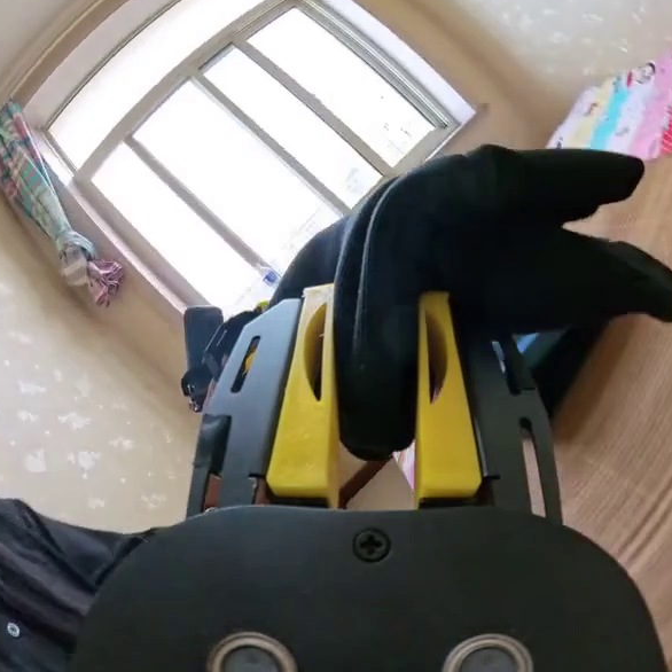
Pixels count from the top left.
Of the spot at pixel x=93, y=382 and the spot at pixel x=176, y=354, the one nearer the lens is the spot at pixel x=93, y=382.
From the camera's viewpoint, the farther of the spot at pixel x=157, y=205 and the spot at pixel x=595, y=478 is the spot at pixel x=157, y=205.
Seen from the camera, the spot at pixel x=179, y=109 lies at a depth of 1.44 meters.
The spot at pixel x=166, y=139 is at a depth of 1.47 meters.
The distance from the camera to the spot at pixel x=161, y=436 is 1.35 meters.
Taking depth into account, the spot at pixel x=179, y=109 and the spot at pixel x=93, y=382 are 1.50 meters apart.
